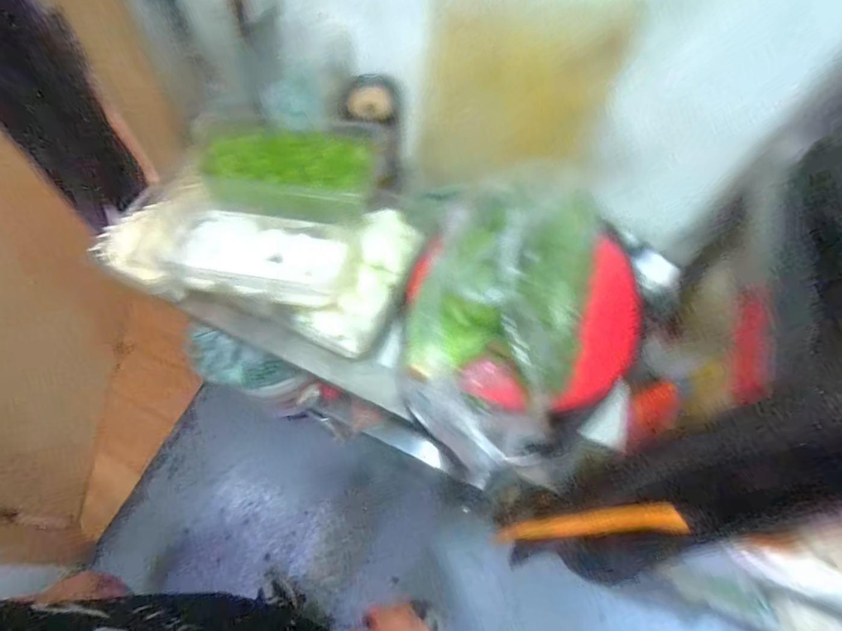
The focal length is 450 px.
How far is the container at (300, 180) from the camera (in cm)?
81.2
